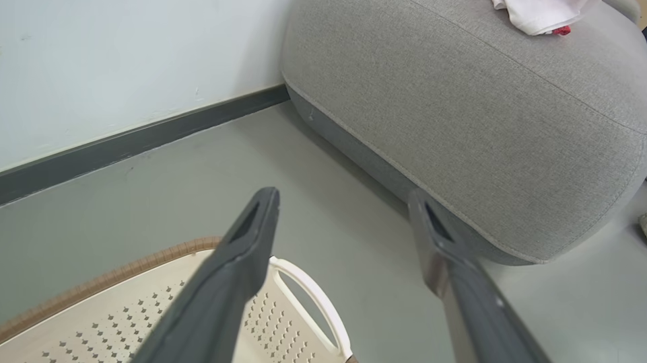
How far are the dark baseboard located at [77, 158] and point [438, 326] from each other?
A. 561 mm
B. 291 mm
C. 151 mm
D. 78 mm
A
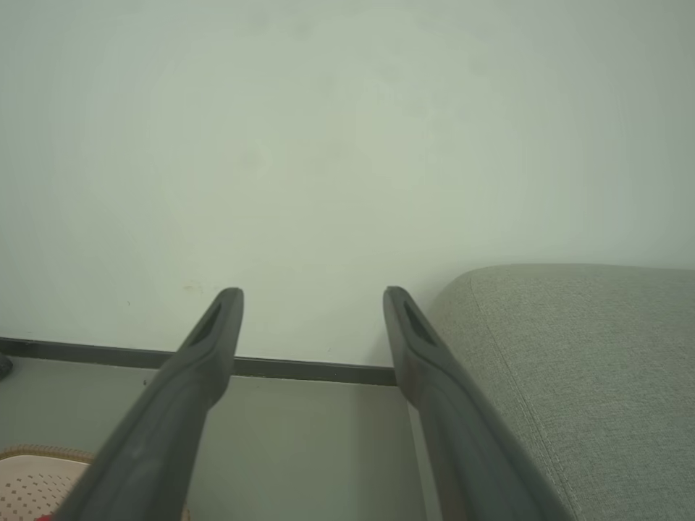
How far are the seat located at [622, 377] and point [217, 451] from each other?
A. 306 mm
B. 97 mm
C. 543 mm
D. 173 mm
C
